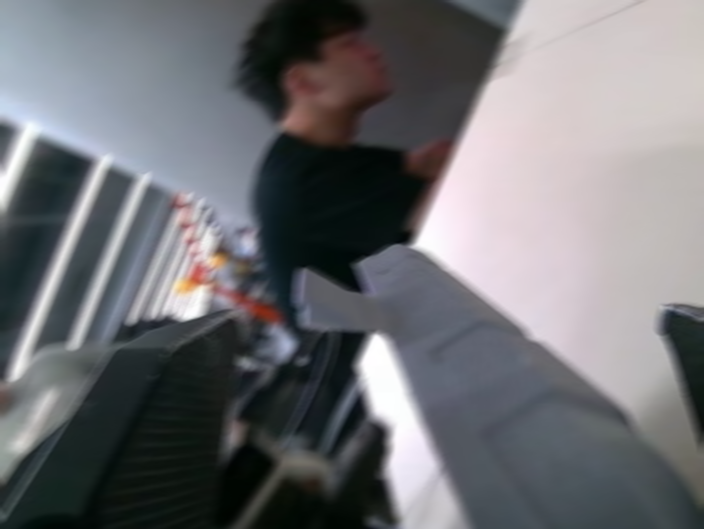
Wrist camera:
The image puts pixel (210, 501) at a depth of 8.8 cm.
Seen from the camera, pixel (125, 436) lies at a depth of 6.2 cm.
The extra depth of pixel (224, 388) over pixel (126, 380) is 2.6 cm.
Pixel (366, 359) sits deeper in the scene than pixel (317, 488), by 48.2 cm.
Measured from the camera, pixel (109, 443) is 6.1 cm away.
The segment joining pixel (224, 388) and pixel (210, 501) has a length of 1.7 cm.
